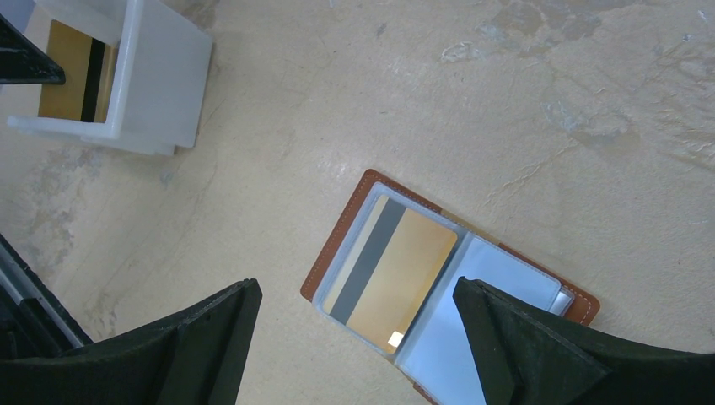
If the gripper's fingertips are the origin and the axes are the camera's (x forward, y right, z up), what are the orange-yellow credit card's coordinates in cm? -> (8.0, 2.3, -0.3)
